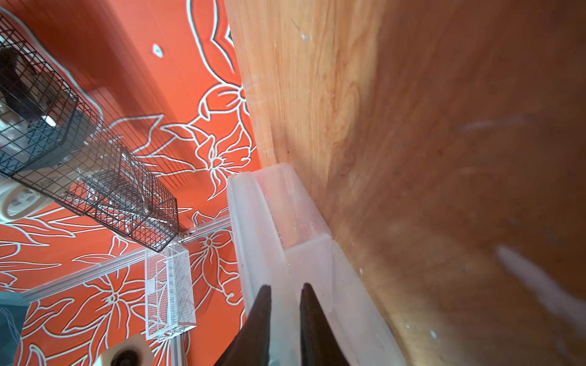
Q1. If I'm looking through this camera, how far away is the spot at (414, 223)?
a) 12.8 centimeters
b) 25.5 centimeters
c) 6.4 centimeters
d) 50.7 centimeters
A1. c) 6.4 centimeters

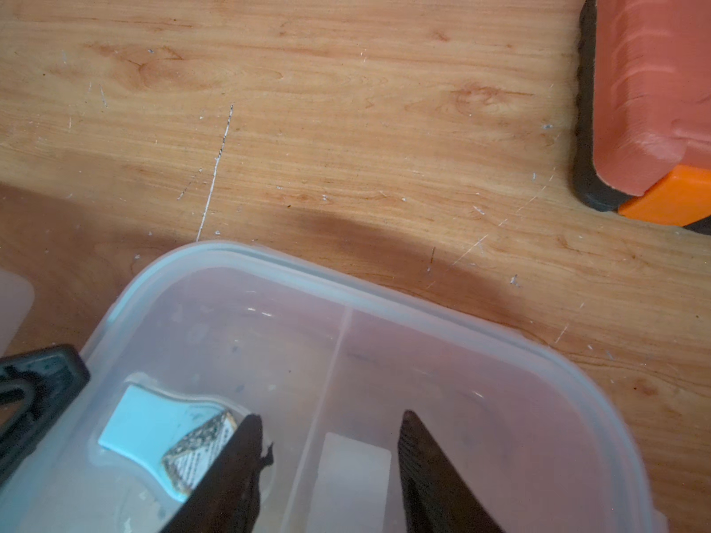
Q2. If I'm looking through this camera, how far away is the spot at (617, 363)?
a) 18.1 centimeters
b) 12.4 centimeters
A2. a) 18.1 centimeters

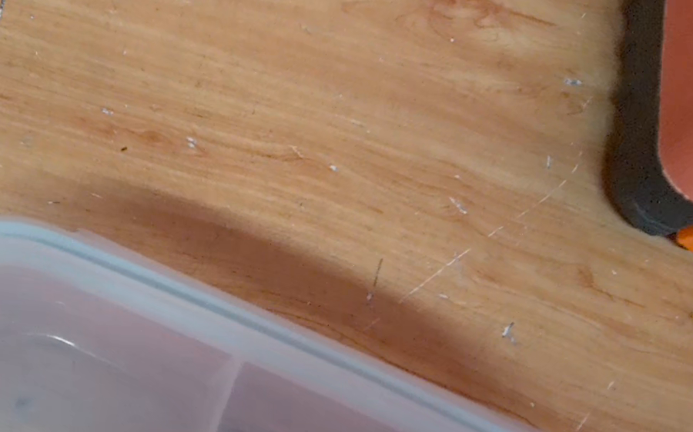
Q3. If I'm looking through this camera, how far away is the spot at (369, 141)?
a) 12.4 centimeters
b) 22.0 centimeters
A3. b) 22.0 centimeters

